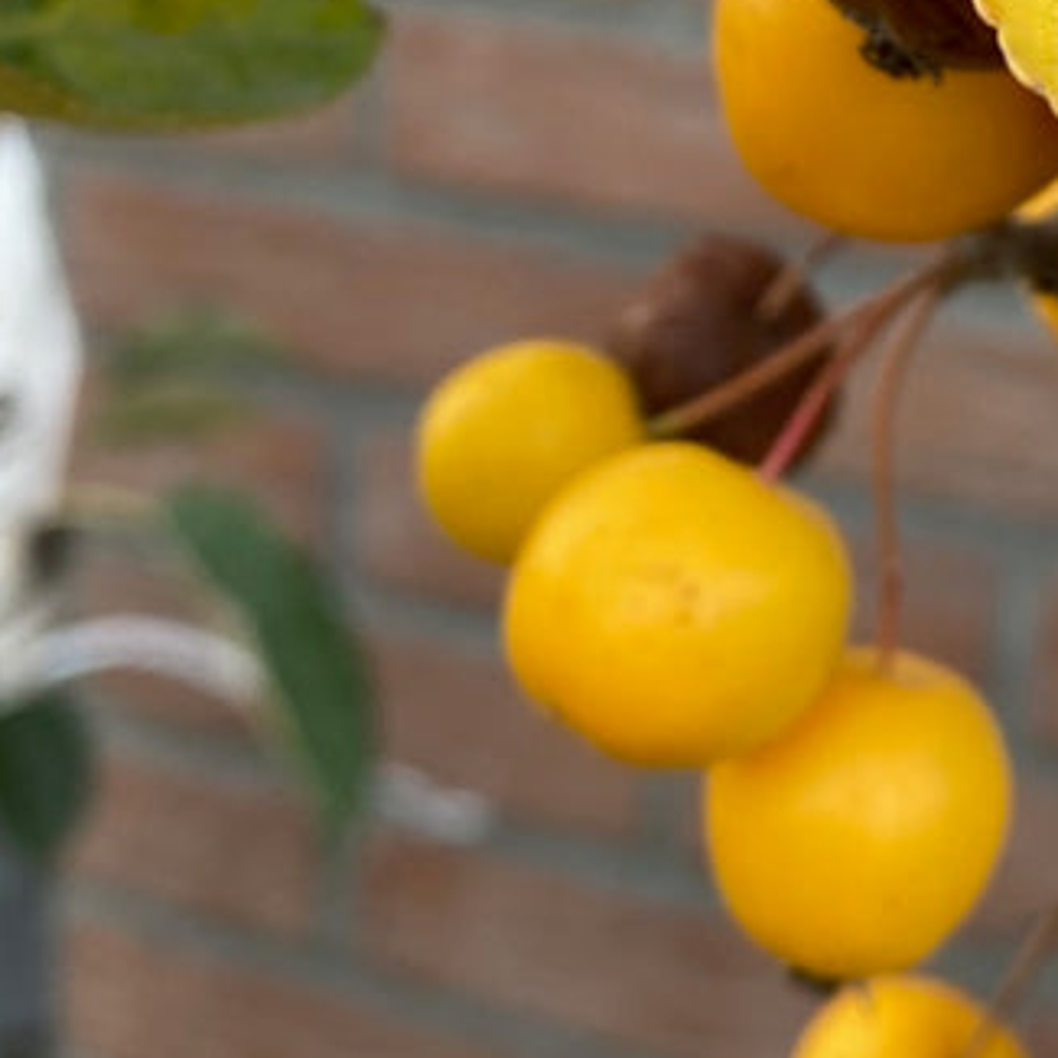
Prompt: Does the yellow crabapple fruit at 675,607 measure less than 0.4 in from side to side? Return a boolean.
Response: false

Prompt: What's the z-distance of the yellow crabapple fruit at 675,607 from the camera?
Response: 0.241 m

